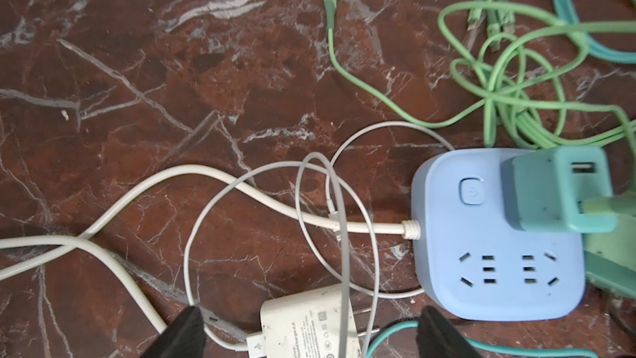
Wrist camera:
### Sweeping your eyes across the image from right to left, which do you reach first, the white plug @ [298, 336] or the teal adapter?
The teal adapter.

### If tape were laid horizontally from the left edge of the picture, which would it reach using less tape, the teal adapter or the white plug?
The white plug.

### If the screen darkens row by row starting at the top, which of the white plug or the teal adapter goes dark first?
The teal adapter.

